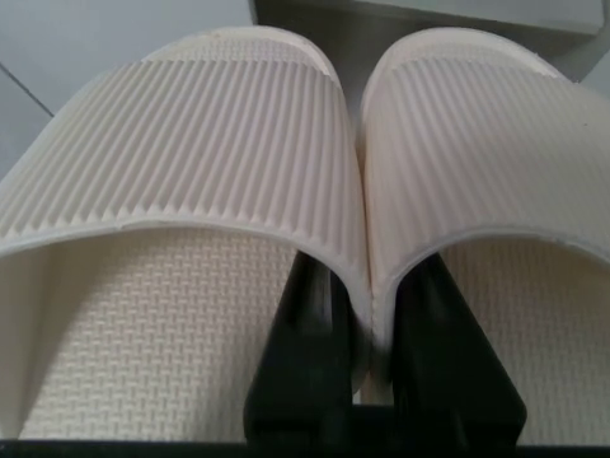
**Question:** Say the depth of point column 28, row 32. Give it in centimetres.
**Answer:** 23.0

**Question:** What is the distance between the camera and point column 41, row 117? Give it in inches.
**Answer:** 11.5

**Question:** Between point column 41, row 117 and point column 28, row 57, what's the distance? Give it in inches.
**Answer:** 2.2

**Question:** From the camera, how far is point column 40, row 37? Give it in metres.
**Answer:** 0.232

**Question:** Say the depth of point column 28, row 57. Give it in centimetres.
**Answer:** 24.6

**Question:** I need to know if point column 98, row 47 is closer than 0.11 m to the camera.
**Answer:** no

